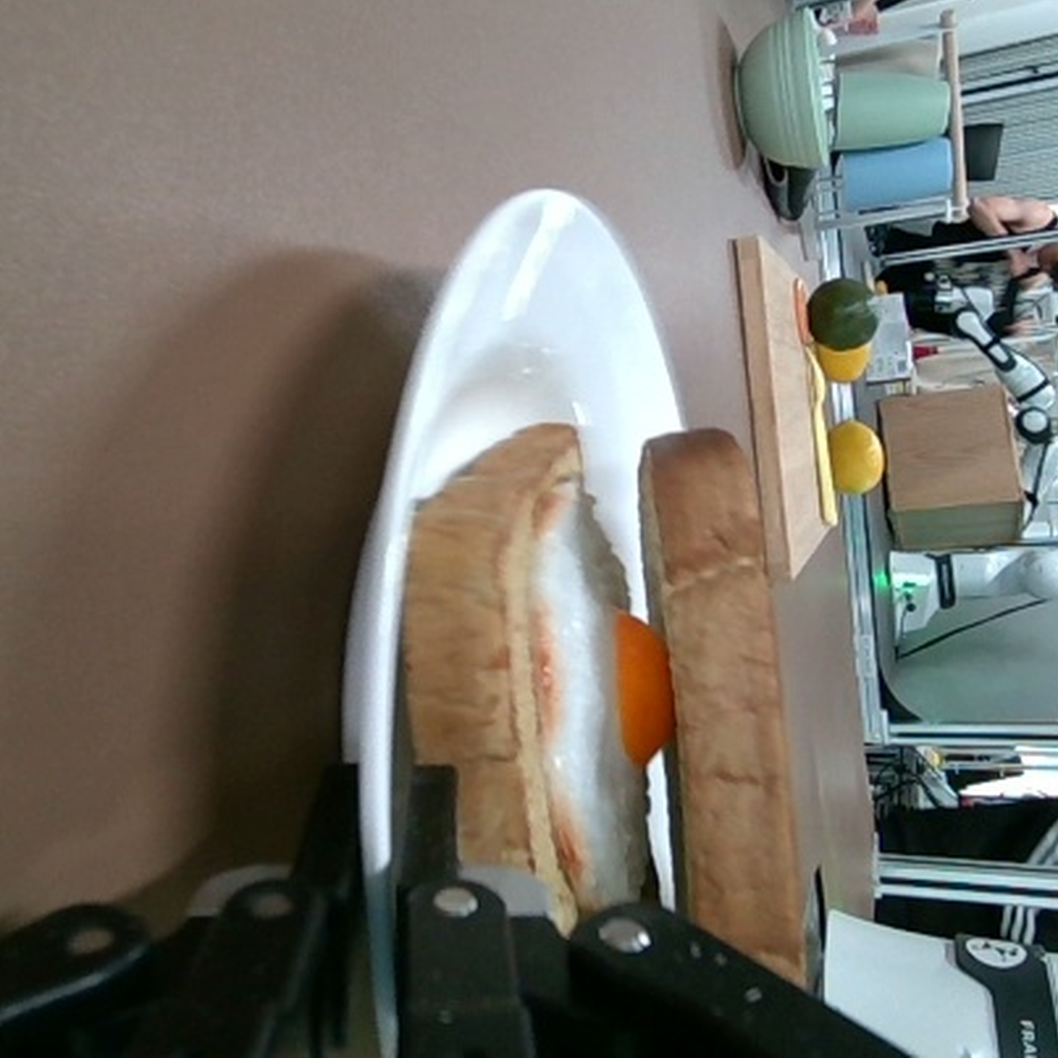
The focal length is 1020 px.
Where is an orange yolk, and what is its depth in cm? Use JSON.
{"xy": [644, 689], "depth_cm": 20.6}
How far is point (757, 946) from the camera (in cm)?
17.5
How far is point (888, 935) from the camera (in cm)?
73.0
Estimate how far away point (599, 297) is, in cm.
26.3
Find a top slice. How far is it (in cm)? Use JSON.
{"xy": [725, 694], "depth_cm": 18.6}
